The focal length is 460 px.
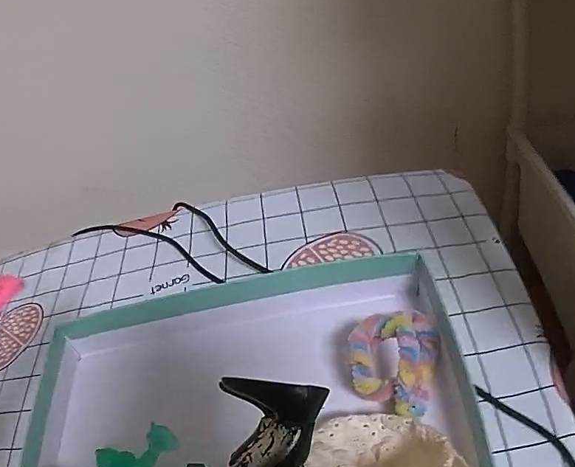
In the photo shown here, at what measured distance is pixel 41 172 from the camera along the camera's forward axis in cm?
43.5

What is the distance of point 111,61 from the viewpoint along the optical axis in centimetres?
37.4

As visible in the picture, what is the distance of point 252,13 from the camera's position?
35.8cm

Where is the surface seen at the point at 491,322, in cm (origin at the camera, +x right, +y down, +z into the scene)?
(12.0, 4.6, 24.5)

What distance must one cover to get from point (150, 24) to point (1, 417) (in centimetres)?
33.8

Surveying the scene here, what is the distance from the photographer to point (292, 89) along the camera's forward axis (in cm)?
40.3

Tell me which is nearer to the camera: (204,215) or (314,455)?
(314,455)

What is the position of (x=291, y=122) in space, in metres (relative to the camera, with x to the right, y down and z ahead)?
(0.006, -0.106, 0.423)

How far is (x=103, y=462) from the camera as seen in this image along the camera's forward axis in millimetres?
195

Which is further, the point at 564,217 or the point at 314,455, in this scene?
the point at 564,217

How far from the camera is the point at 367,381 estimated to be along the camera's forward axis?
203mm

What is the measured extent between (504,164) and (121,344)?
402mm

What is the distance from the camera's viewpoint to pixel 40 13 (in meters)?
0.334

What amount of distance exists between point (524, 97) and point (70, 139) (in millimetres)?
433

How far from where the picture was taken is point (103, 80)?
0.384 metres

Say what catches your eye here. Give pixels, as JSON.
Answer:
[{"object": "black cable", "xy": [223, 235]}]

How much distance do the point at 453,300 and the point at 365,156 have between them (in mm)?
214

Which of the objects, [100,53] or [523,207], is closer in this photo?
[100,53]
